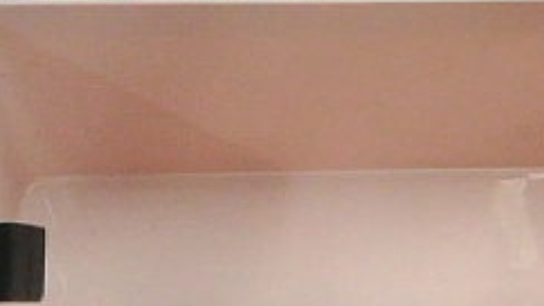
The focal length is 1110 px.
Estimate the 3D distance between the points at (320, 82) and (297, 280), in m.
0.083
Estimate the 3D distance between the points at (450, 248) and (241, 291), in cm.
9.0
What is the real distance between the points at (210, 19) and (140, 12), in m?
0.027
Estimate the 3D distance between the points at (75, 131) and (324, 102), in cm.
10.9
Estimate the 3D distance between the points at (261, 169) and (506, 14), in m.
0.136
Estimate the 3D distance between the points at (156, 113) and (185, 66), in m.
0.031
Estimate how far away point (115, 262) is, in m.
0.468
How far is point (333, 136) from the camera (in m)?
0.491
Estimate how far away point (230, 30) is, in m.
0.448
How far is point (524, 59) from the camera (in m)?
0.467
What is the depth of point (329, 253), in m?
0.473
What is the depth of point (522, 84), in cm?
47.5
